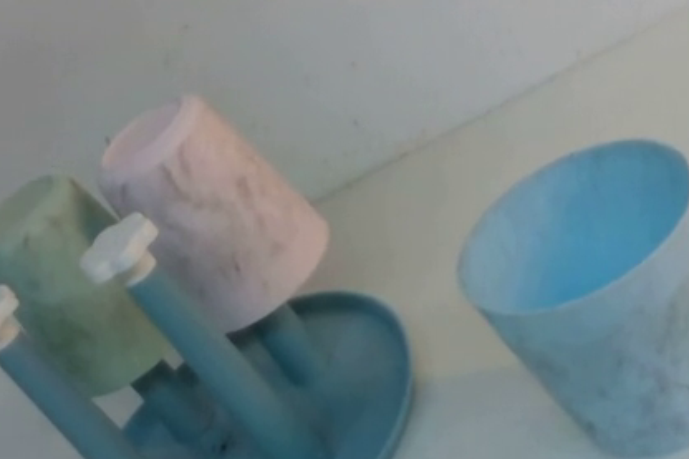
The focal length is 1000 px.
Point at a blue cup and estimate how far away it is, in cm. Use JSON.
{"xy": [608, 297], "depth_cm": 30.1}
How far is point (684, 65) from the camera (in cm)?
51.9
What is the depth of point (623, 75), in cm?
54.5
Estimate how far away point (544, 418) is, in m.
0.401
